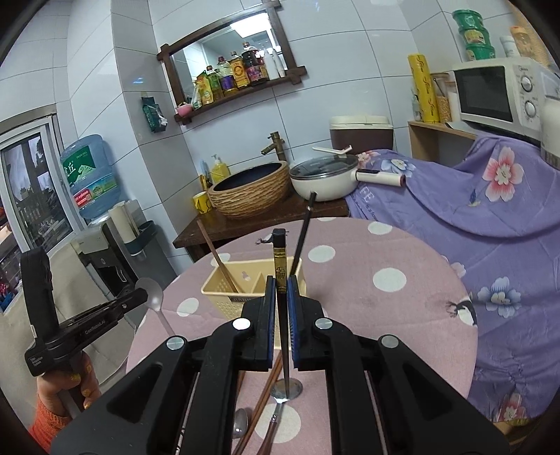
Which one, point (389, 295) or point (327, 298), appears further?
point (327, 298)

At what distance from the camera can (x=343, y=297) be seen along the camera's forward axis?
1.292 feet

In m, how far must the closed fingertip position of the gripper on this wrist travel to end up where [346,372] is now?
0.079

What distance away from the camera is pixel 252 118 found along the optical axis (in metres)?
1.060

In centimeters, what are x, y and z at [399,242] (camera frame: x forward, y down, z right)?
(47.2, 3.9, 29.6)

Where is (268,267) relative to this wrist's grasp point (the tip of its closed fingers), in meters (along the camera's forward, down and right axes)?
(0.192, 0.027, -0.017)

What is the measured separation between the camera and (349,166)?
71.6 centimetres

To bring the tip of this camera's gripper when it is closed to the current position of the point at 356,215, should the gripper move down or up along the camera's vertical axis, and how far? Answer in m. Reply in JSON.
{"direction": "up", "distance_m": 0.074}

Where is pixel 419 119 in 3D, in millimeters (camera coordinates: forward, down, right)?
(872, -574, 749)

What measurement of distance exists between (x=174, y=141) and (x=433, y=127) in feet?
4.384

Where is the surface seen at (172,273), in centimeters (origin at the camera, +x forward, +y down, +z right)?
(110.2, 26.9, -61.4)

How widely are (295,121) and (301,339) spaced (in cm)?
114.0

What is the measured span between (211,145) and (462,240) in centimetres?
126.7

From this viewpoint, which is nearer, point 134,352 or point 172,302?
point 134,352

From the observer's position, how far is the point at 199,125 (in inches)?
43.24

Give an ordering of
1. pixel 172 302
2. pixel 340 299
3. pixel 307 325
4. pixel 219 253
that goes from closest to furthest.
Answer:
pixel 307 325 → pixel 340 299 → pixel 172 302 → pixel 219 253

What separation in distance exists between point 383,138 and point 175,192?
1.042m

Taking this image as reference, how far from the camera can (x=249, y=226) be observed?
826 millimetres

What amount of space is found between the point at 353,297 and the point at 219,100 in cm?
105.2

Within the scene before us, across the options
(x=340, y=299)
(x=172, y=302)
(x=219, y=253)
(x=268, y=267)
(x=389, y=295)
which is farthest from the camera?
(x=219, y=253)

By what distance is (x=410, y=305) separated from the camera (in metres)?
0.316

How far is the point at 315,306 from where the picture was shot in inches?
3.71

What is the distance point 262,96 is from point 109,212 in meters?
0.940

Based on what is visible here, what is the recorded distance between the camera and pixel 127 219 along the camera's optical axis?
74.8 cm

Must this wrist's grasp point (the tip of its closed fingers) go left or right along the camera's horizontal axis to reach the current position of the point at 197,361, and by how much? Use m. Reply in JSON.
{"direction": "left", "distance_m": 0.032}

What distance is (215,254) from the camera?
337 mm
